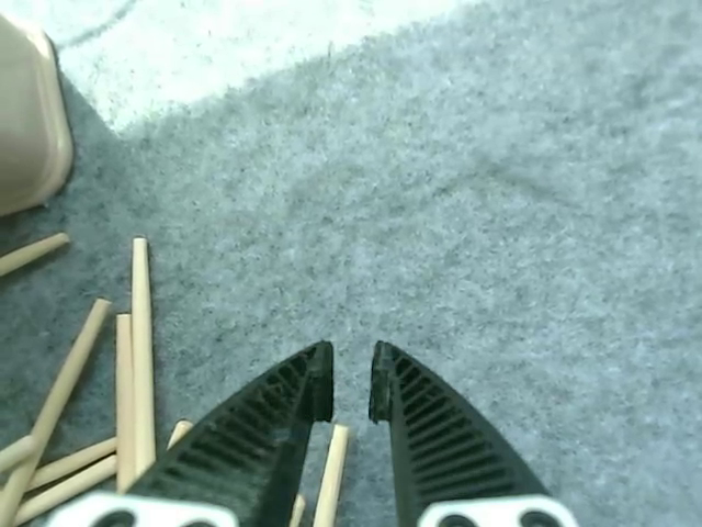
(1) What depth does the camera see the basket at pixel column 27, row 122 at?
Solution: about 16.0 cm
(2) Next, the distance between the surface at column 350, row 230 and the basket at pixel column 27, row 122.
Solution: about 11.0 cm
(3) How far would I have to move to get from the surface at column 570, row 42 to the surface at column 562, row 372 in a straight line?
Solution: about 10.3 cm
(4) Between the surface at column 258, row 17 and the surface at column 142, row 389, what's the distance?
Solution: about 13.0 cm
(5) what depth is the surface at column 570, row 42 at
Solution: about 15.7 cm
